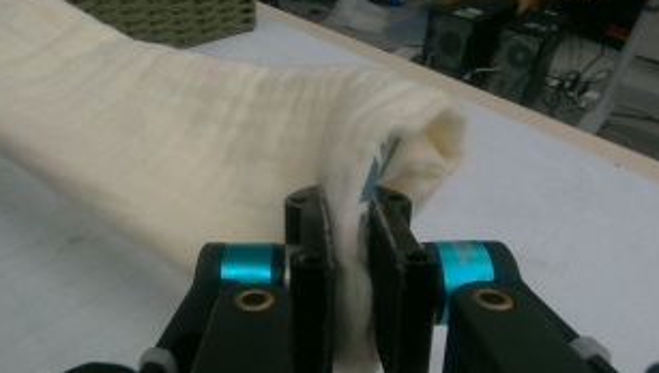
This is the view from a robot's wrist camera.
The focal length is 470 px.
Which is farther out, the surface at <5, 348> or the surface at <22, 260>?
Farther: the surface at <22, 260>
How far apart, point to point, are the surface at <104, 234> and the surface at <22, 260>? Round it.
Best guess: 0.04 m.
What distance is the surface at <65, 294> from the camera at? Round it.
Around 0.23 m.
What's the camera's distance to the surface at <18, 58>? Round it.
The surface at <18, 58> sits about 0.20 m away.
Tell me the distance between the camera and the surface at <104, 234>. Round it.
Its depth is about 0.26 m.
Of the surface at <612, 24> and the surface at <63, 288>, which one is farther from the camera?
The surface at <612, 24>, by depth.
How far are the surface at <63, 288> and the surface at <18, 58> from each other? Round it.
Estimated: 0.11 m.
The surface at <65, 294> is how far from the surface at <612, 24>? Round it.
Around 2.94 m, point to point.
